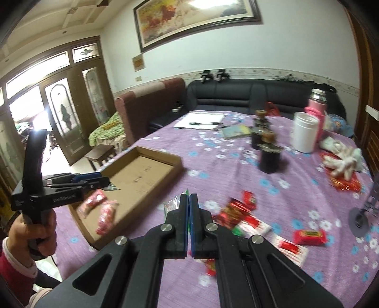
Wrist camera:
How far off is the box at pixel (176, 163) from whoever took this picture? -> 36.0 centimeters
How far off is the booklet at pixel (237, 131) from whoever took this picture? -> 50.7 centimeters
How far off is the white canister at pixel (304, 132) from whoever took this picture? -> 31.7 centimeters
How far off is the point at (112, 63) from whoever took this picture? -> 244.3 centimeters
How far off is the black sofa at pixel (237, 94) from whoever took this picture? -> 132.8 centimeters
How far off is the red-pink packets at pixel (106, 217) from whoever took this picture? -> 26.2 centimeters
